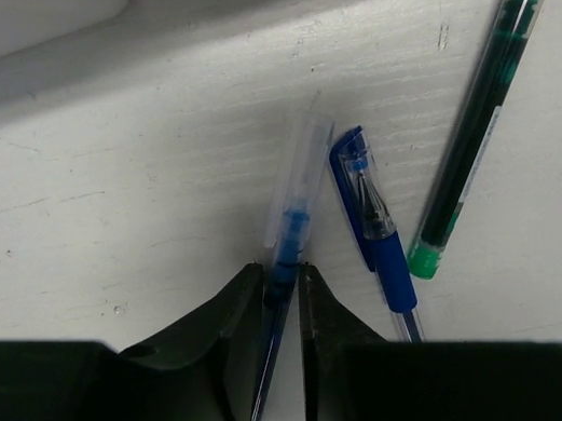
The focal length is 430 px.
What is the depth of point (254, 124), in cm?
13.0
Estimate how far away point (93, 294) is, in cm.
15.4
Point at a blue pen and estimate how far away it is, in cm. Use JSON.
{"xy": [352, 162], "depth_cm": 13.0}
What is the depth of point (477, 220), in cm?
14.2
